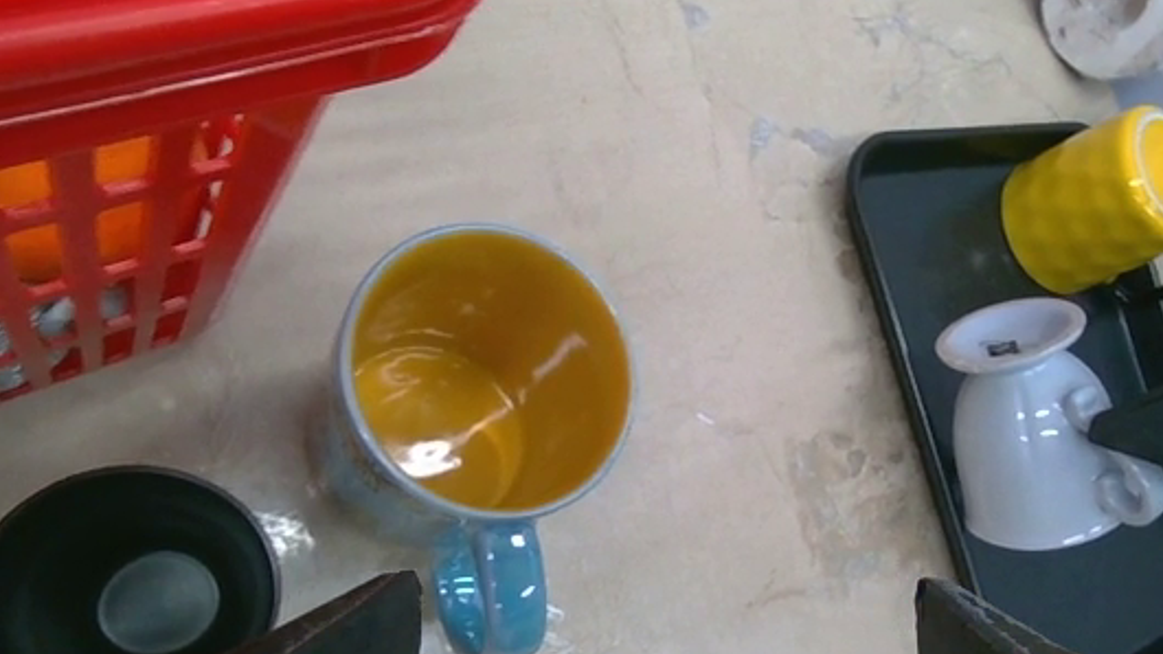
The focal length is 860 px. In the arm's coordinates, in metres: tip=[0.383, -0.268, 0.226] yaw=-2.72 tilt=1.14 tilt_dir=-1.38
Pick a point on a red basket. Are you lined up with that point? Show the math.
Red basket: pixel (202, 40)
Going straight down, the gripper lands at: (500, 621)
Offset right in the picture ≈ -0.077 m
Offset up in the picture ≈ 0.059 m
Picture right, in the arm's axes = (cos(yaw), sin(yaw)) = (cos(-2.72), sin(-2.72)) = (-0.912, -0.409)
Picture up, in the arm's axes = (-sin(yaw), cos(yaw)) = (0.409, -0.912)
Move = offset right · picture right + offset up · picture up = -0.077 · (-0.912, -0.409) + 0.059 · (0.409, -0.912) = (0.094, -0.022) m
New position = tip + move = (0.383, -0.268) + (0.094, -0.022) = (0.477, -0.290) m
Distance to move = √(0.094² + (-0.022)²) = 0.097 m
Lined up (within 0.02 m)? 0.097 ≥ 0.02, so no
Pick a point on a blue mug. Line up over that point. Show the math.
Blue mug: pixel (481, 407)
Going straight down, the gripper lands at: (500, 621)
Offset right in the picture ≈ 0.008 m (measured in the arm's xy plane; from this camera angle, the point appears left of the landing spot)
Offset up in the picture ≈ 0.089 m
Picture right, in the arm's axes = (cos(yaw), sin(yaw)) = (cos(-2.72), sin(-2.72)) = (-0.912, -0.409)
Picture up, in the arm's axes = (-sin(yaw), cos(yaw)) = (0.409, -0.912)
Move = offset right · picture right + offset up · picture up = 0.008 · (-0.912, -0.409) + 0.089 · (0.409, -0.912) = (0.029, -0.084) m
New position = tip + move = (0.383, -0.268) + (0.029, -0.084) = (0.412, -0.352) m
Distance to move = √(0.029² + (-0.084)²) = 0.089 m
Already lined up (within 0.02 m)? 0.089 ≥ 0.02, so no
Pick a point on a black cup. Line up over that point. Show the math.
Black cup: pixel (134, 571)
Going straight down, the gripper lands at: (500, 621)
Offset right in the picture ≈ -0.101 m
Offset up in the picture ≈ 0.018 m
Picture right, in the arm's axes = (cos(yaw), sin(yaw)) = (cos(-2.72), sin(-2.72)) = (-0.912, -0.409)
Picture up, in the arm's axes = (-sin(yaw), cos(yaw)) = (0.409, -0.912)
Move = offset right · picture right + offset up · picture up = -0.101 · (-0.912, -0.409) + 0.018 · (0.409, -0.912) = (0.099, 0.025) m
New position = tip + move = (0.383, -0.268) + (0.099, 0.025) = (0.482, -0.243) m
Distance to move = √(0.099² + 0.025²) = 0.102 m
Already lined up (within 0.02 m)? 0.102 ≥ 0.02, so no
